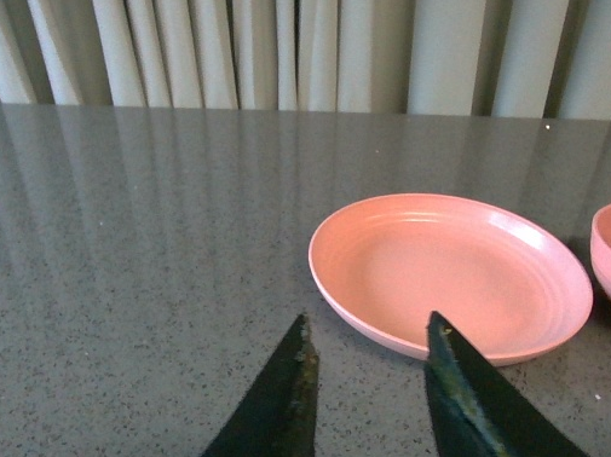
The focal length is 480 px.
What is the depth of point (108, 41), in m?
0.675
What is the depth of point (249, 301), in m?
0.339
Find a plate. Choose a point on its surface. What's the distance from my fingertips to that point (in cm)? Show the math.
Where the fingertips would meet: pixel (359, 319), depth ~ 10.2 cm
Plate: pixel (396, 259), depth ~ 38.3 cm
Forward = object depth - fingertip depth = 38.3 - 10.2 = 28.1 cm
Right of the fingertips ~ 5.4 cm
Down from the fingertips ~ 1.2 cm
Distance = sqrt(forward**2 + right**2 + down**2) = sqrt(28.1**2 + 5.4**2 + 1.2**2) = 28.6 cm
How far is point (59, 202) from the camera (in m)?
0.459
